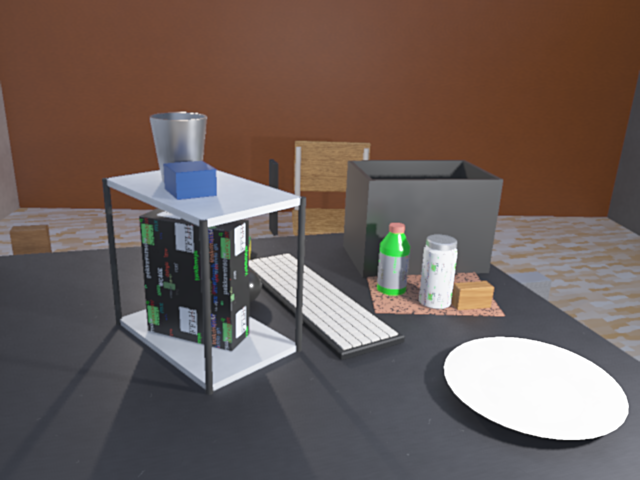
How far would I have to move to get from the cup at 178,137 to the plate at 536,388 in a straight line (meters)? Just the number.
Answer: 0.671
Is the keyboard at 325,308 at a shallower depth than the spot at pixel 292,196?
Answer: No.
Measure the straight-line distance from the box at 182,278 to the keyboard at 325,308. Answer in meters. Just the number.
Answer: 0.287
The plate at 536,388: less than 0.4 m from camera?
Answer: No.
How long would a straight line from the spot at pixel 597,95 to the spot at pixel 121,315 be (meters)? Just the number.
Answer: 4.586
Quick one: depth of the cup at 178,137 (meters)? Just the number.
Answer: 0.866
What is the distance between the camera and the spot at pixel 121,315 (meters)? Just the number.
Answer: 1.005
